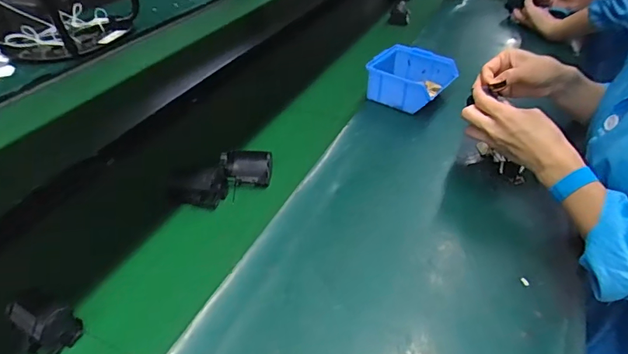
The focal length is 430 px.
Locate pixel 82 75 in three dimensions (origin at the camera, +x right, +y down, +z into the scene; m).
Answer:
(-0.480, -0.211, 0.899)

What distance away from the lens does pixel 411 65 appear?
0.82 metres

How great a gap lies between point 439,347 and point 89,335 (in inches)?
13.85

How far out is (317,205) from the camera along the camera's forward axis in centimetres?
57.8

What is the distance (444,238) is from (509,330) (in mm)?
140

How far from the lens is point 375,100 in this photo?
0.78 m

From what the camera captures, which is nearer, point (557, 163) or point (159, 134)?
point (557, 163)

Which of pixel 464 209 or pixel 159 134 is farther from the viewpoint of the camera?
pixel 159 134

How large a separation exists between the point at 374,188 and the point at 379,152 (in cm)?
7.8

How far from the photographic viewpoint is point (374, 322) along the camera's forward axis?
45.3 cm

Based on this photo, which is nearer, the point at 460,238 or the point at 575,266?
the point at 575,266

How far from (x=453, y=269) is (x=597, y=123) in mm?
267

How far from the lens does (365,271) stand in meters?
0.51

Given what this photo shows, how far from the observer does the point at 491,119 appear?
531mm

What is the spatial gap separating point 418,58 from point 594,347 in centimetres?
53.1

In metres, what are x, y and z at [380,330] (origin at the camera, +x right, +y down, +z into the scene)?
(0.068, 0.157, 0.445)

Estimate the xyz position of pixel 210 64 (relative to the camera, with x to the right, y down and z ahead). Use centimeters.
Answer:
(-22.8, -24.9, 96.2)

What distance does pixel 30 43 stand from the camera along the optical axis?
1.05 meters

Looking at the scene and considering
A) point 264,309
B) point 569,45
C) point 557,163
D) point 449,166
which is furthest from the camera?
point 569,45

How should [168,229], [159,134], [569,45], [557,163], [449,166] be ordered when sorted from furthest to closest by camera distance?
[569,45], [159,134], [449,166], [168,229], [557,163]

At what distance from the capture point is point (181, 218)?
57.3 centimetres

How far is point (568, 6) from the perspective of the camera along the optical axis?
1.08 meters

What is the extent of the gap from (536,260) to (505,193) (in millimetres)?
114
